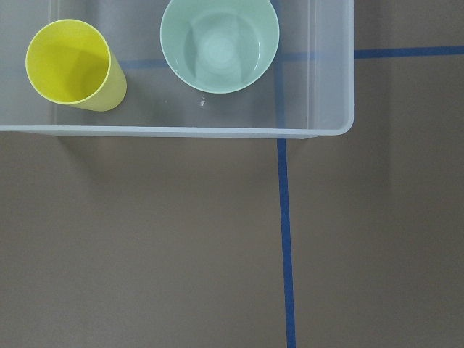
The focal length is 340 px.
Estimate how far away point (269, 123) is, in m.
0.383
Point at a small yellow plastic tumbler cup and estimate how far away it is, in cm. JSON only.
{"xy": [73, 69], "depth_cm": 35.9}
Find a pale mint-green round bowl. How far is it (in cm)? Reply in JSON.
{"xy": [220, 43], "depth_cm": 38.3}
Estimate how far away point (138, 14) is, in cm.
38.6
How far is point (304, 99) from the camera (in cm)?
38.4
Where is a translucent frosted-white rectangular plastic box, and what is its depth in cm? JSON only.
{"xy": [301, 99], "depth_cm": 38.4}
